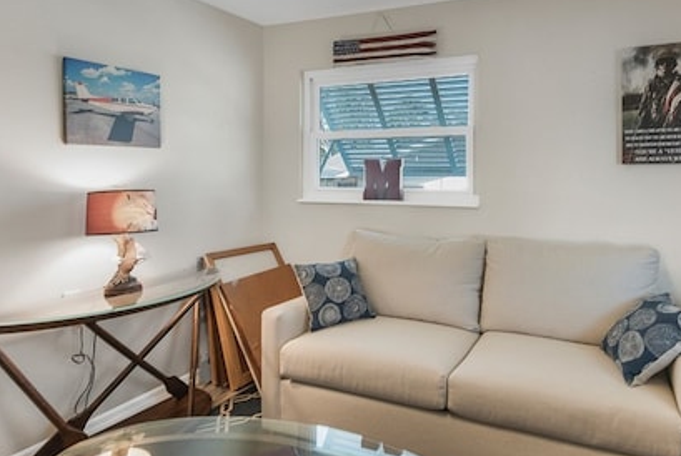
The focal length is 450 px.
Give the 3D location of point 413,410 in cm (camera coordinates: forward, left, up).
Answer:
(206, -34, -80)

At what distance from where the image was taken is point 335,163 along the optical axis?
338 centimetres

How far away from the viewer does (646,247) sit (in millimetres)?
2193

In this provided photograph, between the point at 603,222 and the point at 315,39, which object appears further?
the point at 315,39

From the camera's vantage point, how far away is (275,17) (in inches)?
127

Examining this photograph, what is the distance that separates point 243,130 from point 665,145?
2.70 meters

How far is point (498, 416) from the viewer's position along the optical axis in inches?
72.2

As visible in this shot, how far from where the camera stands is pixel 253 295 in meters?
3.15

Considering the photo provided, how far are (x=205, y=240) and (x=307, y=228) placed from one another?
0.69 m

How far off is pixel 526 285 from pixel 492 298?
0.68 ft

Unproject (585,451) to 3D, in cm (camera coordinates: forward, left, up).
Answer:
(170, -95, -86)

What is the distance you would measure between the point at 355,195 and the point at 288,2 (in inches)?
53.2

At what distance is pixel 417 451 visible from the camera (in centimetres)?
208

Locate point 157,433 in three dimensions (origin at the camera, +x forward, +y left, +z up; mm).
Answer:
(1892, 656, -752)

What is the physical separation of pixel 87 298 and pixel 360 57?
2.07 meters

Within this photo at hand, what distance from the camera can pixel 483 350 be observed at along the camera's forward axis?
2142 millimetres

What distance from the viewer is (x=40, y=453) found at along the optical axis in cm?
236

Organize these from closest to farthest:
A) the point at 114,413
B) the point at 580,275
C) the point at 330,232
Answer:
the point at 580,275 → the point at 114,413 → the point at 330,232

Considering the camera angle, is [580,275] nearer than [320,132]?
Yes

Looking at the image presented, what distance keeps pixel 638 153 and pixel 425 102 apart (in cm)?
134

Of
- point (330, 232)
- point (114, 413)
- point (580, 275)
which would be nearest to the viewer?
point (580, 275)

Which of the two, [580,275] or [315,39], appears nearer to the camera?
[580,275]

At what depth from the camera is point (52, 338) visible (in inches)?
96.9
